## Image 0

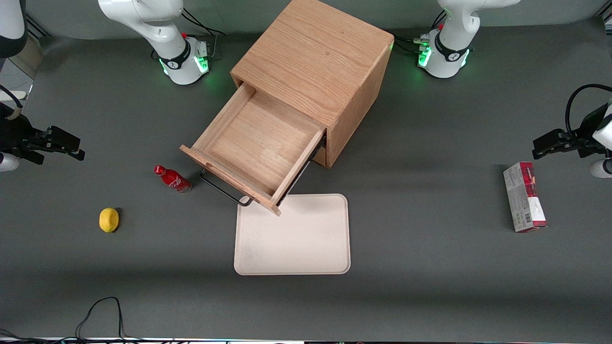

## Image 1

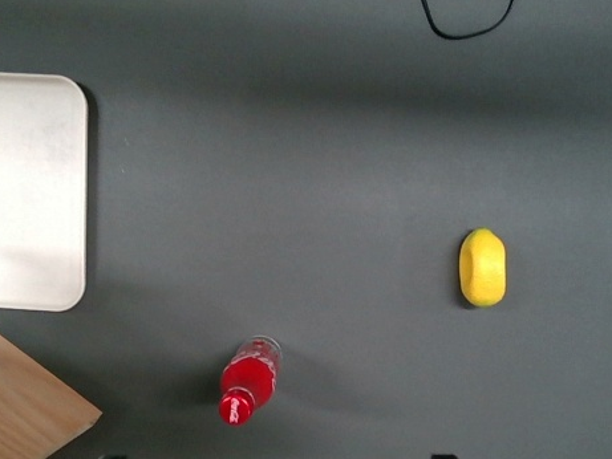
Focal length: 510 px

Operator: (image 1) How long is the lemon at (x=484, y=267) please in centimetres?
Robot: 8.8 centimeters
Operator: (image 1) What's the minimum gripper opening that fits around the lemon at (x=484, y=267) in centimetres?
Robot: 5.5 centimeters
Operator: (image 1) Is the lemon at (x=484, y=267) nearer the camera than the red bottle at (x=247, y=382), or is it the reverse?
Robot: the red bottle
